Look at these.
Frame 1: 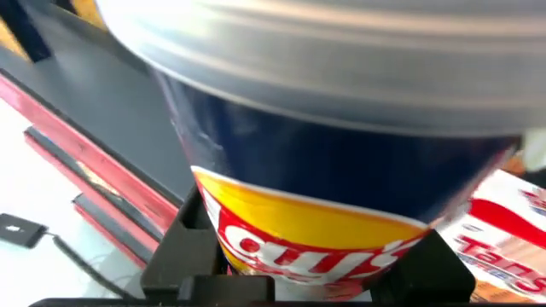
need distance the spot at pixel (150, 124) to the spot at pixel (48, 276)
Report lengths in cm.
Around 115.0 centimeters, point to point.
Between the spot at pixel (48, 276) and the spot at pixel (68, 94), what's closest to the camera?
The spot at pixel (68, 94) is nearer.
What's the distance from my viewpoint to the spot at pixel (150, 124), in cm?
About 38.5 centimeters from the camera.
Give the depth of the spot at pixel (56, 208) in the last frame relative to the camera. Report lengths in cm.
Its depth is about 124.9 centimeters.
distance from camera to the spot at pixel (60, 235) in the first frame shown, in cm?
Looks like 118.2 centimeters.
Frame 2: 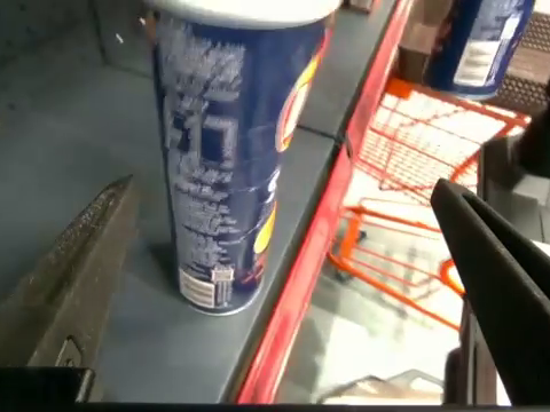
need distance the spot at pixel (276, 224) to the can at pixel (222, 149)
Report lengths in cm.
Straight line: 17.1 centimeters.
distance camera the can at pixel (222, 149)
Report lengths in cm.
Roughly 14.1 centimeters from the viewpoint.
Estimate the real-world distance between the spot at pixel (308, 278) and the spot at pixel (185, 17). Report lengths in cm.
About 22.7 centimeters, straight-line.
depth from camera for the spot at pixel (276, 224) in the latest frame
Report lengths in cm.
That's 30.7 centimeters.
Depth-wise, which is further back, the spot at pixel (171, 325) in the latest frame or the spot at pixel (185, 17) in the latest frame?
It would be the spot at pixel (171, 325) in the latest frame.
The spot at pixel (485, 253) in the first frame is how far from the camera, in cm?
Looks like 18.3 centimeters.
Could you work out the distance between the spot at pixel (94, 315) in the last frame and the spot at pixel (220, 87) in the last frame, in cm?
About 7.7 centimeters apart.
